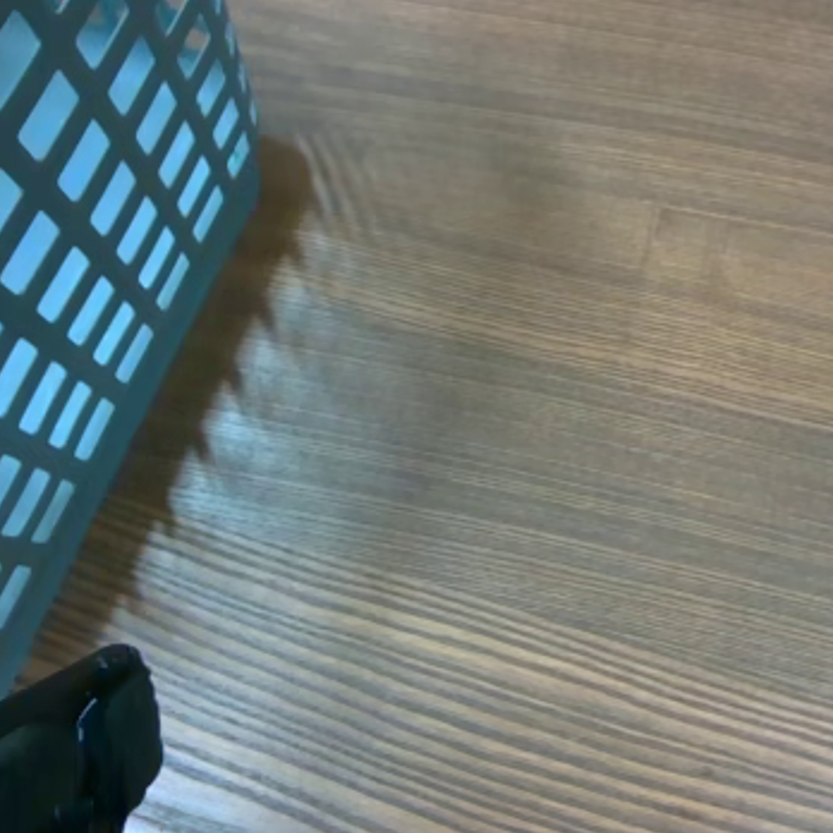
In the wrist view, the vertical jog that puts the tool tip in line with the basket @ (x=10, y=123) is 5.0 centimetres up.
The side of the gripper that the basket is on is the left.
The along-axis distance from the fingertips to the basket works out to 16.2 centimetres.
